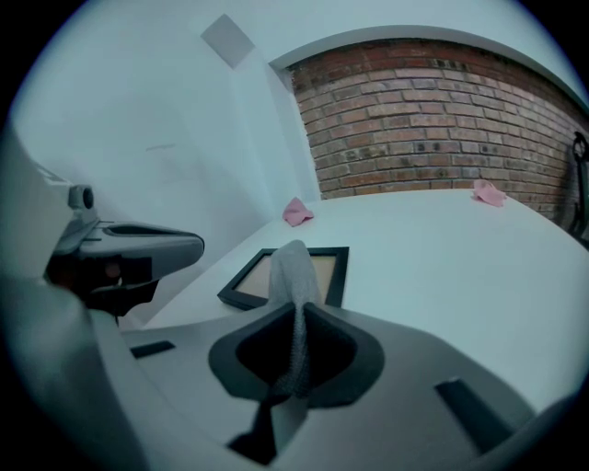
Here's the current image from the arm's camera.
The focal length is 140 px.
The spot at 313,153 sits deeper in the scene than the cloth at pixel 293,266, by 49.4 cm.
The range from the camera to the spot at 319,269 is 16.8 cm.
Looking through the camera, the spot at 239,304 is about 14.3 cm away.
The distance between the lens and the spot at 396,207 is 29.0 cm.
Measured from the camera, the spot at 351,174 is 60.4 cm away.
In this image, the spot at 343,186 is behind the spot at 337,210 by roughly 27.8 cm.
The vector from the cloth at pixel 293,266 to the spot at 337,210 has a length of 27.8 cm.
